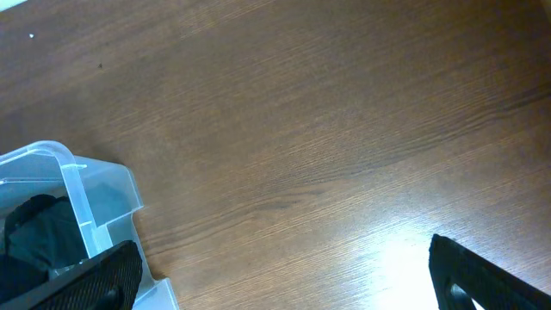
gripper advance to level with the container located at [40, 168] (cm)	20
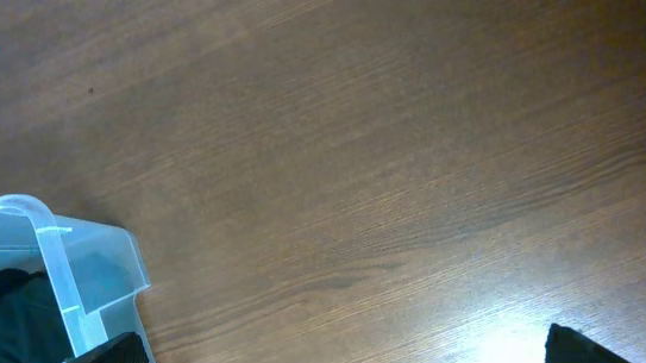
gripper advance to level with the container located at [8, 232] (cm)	19
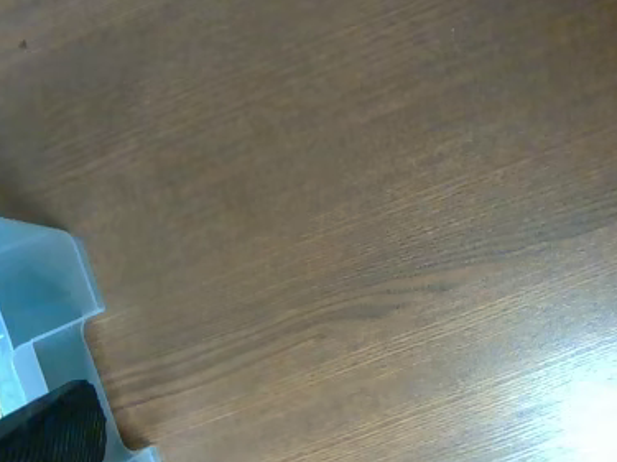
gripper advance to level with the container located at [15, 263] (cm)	18
